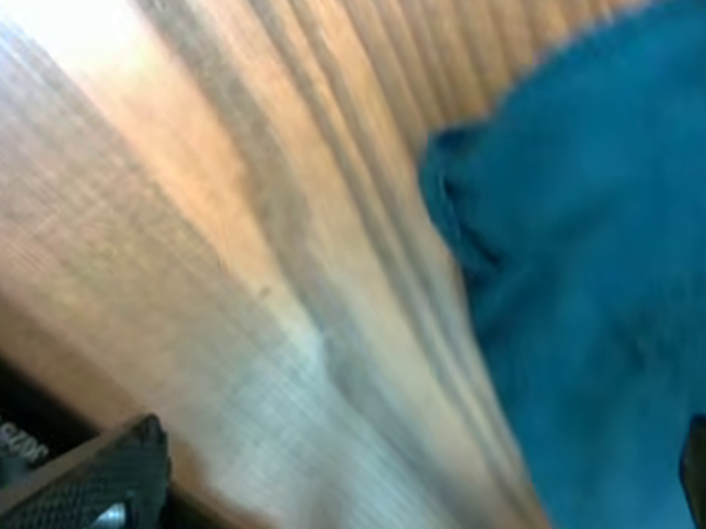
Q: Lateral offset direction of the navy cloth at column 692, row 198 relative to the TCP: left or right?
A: right
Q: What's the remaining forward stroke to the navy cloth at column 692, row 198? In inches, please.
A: 3.0 inches
